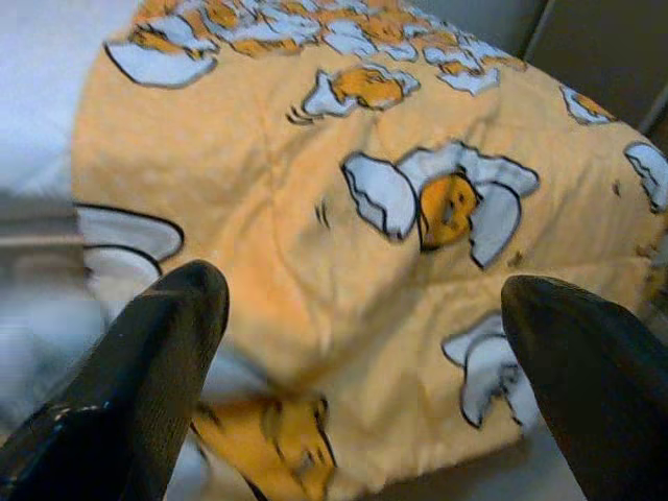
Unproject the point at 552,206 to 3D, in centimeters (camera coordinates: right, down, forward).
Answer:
(31.0, -6.0, 60.1)

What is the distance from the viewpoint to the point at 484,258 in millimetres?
561

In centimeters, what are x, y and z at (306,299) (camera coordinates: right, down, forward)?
(-2.7, 4.9, 41.1)

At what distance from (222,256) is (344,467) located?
0.244m

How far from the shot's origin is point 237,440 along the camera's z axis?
38.3 centimetres

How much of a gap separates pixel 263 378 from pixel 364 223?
195mm

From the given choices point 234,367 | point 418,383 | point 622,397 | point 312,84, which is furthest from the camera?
point 312,84

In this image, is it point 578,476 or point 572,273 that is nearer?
point 578,476

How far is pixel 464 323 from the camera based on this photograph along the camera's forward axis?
1.690ft

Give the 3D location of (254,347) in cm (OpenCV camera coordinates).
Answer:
(-7.2, 8.9, 38.5)

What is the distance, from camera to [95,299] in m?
0.485

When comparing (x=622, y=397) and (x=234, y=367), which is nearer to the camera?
(x=622, y=397)

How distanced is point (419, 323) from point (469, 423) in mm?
136

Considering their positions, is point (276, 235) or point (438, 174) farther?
point (438, 174)

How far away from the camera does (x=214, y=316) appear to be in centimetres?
9.5

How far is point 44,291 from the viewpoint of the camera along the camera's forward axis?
18.63 inches

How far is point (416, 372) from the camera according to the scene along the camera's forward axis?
467 millimetres

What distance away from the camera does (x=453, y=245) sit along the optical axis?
1.746ft

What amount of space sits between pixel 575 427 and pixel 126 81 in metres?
0.573

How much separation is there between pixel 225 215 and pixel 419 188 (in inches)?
9.06

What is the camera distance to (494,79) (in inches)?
30.50

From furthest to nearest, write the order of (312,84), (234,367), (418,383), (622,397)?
1. (312,84)
2. (418,383)
3. (234,367)
4. (622,397)

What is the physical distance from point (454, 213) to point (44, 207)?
45.8 centimetres
